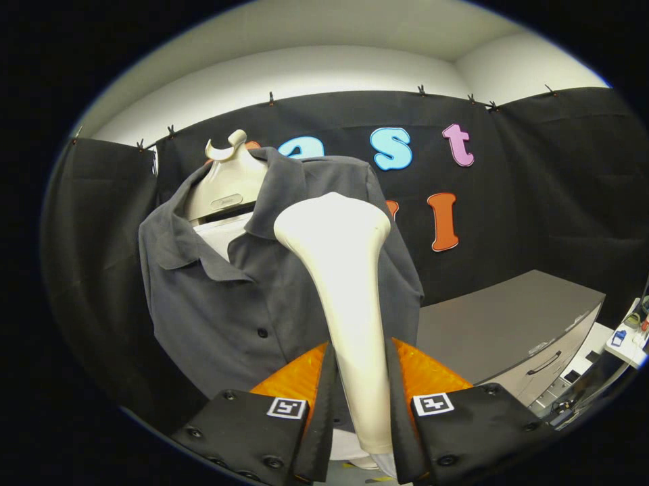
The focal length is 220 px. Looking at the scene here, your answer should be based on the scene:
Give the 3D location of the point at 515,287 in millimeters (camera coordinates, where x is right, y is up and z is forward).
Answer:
(556, -147, 460)

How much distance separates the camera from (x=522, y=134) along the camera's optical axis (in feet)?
2.635

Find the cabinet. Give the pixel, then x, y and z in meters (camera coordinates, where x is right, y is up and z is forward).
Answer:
[517, 323], at (0.417, -0.205, 0.317)

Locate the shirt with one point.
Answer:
(240, 297)

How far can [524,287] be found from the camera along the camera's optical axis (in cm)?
43.9

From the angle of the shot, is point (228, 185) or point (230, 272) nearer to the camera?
point (230, 272)

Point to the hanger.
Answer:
(226,179)

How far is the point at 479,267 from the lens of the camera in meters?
1.084

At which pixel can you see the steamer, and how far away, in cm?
[345,297], 12.4 cm

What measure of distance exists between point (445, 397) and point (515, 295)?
61.2 cm

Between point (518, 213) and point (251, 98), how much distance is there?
71.30 inches

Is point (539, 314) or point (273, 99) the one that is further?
point (273, 99)

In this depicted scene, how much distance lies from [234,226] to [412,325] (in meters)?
0.294

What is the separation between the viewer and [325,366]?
0.102 m

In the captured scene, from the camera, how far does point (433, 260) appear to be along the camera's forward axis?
1060mm

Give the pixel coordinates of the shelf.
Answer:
[631, 337]

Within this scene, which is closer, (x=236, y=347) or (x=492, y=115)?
(x=236, y=347)

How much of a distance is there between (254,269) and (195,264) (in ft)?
0.298

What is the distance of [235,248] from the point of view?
286 millimetres

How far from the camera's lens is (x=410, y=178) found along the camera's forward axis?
39.02 inches

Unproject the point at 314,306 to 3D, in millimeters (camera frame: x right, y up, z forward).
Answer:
(-16, -100, 292)

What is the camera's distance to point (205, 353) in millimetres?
282
